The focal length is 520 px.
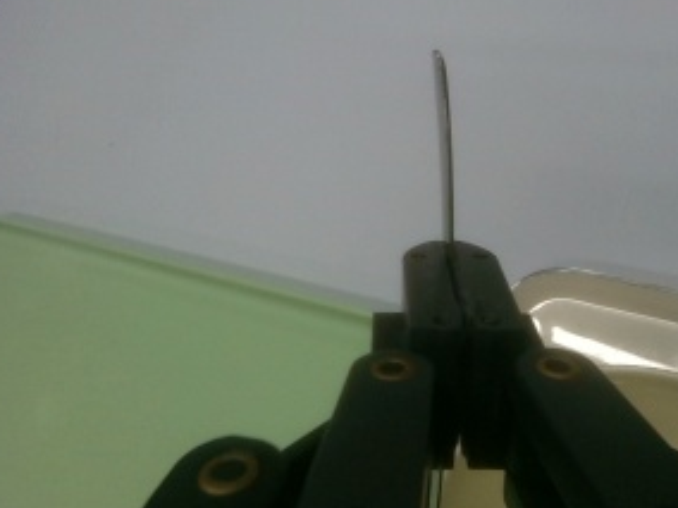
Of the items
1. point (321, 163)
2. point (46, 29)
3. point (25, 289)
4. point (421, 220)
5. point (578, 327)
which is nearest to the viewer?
point (578, 327)

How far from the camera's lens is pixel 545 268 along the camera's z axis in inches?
8.89

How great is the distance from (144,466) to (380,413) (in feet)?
0.836

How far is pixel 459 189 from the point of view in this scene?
257 mm

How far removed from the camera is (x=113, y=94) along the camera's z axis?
0.407 meters

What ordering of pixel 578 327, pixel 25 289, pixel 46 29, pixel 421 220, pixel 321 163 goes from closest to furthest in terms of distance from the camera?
pixel 578 327 < pixel 421 220 < pixel 321 163 < pixel 25 289 < pixel 46 29

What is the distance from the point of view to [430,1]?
0.307 m

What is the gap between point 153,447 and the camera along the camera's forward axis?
279 millimetres

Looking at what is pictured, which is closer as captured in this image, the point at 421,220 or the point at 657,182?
the point at 657,182

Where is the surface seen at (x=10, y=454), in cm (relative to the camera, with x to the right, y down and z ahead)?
(-18.5, 11.4, 31.8)

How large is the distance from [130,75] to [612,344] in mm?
378

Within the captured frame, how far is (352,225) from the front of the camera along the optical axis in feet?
0.911

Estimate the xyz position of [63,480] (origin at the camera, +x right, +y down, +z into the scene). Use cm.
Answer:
(-14.6, 12.1, 29.6)

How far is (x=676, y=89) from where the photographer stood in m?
0.225

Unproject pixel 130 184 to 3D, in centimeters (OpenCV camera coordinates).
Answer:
(-13.7, -4.6, 36.2)

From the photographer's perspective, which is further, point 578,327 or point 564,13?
point 564,13

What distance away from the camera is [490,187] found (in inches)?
9.86

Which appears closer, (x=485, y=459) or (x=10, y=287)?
(x=485, y=459)

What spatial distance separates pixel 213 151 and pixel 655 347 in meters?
0.272

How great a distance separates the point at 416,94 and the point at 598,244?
131 mm

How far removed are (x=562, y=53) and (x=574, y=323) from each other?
0.468 ft

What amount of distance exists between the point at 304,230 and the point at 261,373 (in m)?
0.079

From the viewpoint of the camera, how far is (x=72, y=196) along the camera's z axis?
383 millimetres
